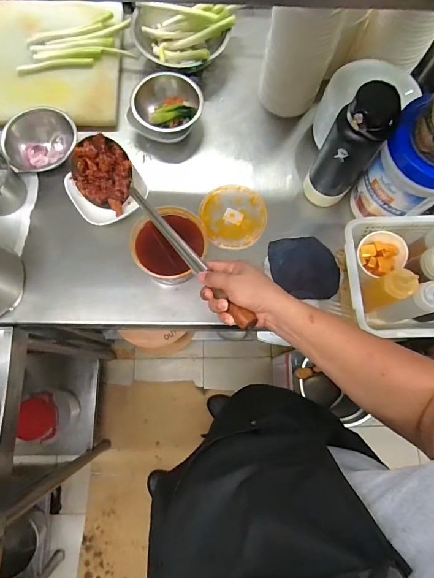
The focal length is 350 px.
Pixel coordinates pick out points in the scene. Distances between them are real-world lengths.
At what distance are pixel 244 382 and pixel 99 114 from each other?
3.403ft

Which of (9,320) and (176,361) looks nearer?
(9,320)

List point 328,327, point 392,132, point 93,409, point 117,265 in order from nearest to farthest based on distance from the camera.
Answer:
point 328,327 → point 392,132 → point 117,265 → point 93,409

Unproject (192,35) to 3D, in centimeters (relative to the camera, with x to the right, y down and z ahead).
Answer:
(-5.5, -57.2, 78.8)

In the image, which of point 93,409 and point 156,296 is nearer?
point 156,296

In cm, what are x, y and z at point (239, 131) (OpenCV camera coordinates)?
(4.9, -34.8, 76.8)

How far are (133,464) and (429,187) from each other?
1291 millimetres

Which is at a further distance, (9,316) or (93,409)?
(93,409)

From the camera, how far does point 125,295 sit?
0.716 m

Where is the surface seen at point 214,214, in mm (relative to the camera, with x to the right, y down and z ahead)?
(-5, -156, 732)

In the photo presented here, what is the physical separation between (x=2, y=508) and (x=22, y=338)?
1.030 ft

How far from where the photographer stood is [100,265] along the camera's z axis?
728 mm

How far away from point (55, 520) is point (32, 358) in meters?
0.608

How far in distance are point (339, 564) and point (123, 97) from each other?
0.904m

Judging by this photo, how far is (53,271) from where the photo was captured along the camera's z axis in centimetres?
70.9

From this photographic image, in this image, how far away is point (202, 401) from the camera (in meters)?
1.359

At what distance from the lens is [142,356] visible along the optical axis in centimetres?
139.3

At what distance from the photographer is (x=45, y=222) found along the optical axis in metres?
0.724

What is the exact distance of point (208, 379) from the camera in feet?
4.543

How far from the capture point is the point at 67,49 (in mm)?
762

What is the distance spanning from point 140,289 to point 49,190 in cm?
28.5

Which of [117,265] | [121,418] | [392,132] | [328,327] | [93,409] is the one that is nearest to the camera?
[328,327]

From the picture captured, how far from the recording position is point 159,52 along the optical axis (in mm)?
762
